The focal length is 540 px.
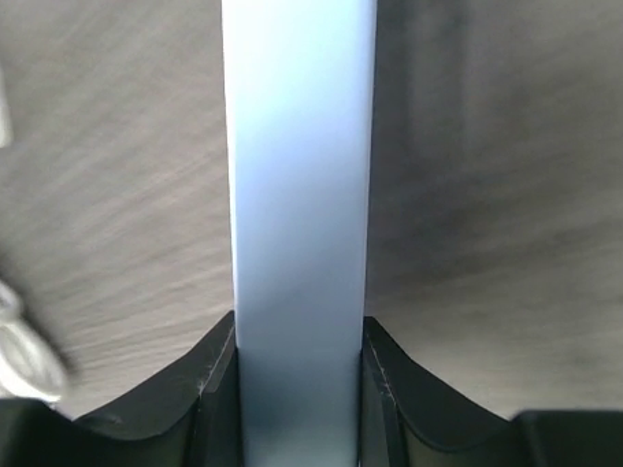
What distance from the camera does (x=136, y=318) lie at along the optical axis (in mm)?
240

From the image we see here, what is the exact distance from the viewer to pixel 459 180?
0.13 m

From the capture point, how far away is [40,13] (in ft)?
0.71

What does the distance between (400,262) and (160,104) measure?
0.336 feet

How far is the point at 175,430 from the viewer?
71mm

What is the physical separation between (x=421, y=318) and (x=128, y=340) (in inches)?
6.10

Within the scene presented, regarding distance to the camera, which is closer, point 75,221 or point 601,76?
point 601,76

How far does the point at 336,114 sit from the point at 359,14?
0.057ft

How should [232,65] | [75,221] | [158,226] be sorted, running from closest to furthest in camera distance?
[232,65], [158,226], [75,221]

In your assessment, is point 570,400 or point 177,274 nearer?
point 570,400

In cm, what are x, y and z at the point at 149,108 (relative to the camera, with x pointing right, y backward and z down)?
(-5.8, -19.4, -4.4)

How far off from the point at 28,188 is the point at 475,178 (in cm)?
22.3

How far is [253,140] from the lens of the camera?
100 millimetres

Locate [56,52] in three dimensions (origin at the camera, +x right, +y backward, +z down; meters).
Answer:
(-0.102, -0.218, -0.072)

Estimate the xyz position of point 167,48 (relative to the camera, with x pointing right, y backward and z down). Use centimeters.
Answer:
(-4.8, -18.0, -6.1)

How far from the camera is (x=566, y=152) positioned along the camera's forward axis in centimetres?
11.8

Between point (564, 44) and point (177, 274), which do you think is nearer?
point (564, 44)

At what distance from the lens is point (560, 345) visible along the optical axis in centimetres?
13.0

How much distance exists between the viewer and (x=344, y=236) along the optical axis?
0.345ft

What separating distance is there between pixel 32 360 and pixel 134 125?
6.23 inches

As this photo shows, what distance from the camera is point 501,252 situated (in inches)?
5.21

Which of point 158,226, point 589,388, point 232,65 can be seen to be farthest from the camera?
point 158,226

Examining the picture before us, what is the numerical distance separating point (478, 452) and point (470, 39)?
10.4cm
